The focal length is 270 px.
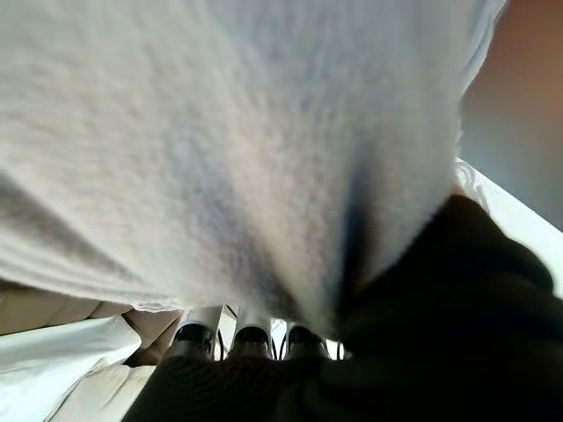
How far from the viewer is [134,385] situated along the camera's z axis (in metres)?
1.245
